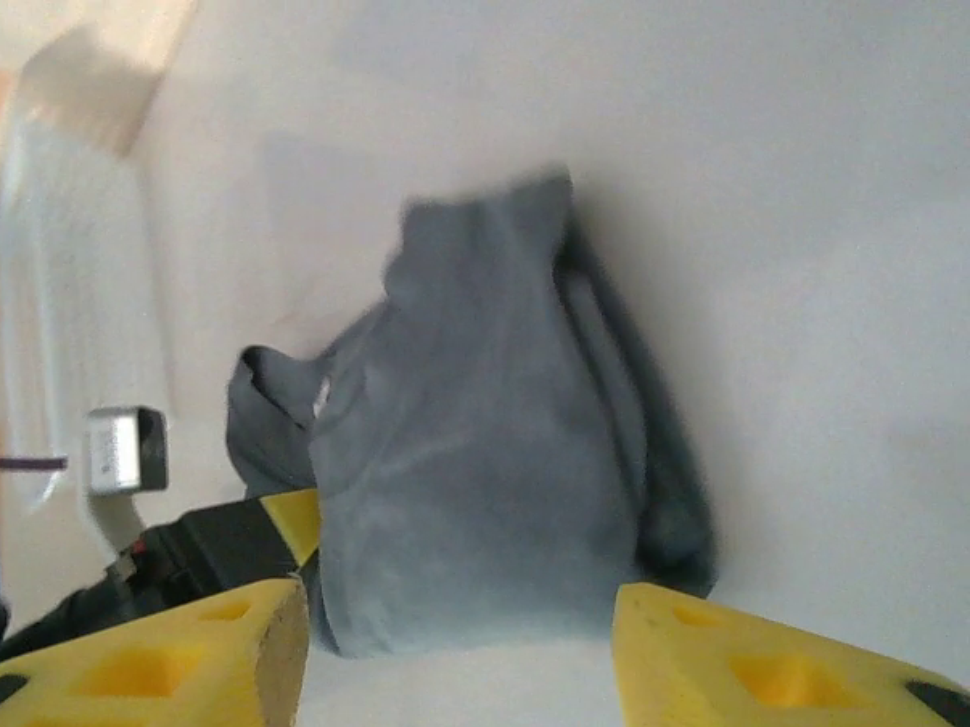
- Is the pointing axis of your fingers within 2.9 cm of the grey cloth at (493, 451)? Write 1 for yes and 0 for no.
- 0
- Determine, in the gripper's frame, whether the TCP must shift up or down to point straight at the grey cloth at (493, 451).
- down
